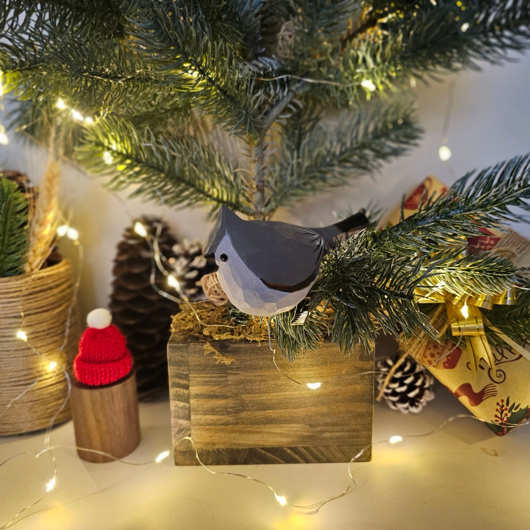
What distance is the pine cone at (143, 307) from the camera at? (Unit: inches)
20.2 in

How far away does the red knit miniature hat sit from the point where this was shot? (Unit: inches)
16.8 in

Please give distance of the red knit miniature hat at (102, 352) from the pine cone at (143, 307). (Unit: inches)
3.6 in

distance the point at (268, 204) and the twine ball at (214, 289)
(Unit: inches)
3.1 in

What distance separates the twine ball at (214, 289) from the camera? (Unit: inches)
16.5 in

Which of the point at (216, 401) and the point at (493, 103) is at the front, depth-wise?
The point at (216, 401)

What's the z-distance of the point at (519, 417) from the camera? (Unit: inches)
16.6 in

What is the distance between the camera and the point at (268, 204)? (Unit: inches)
18.3 in

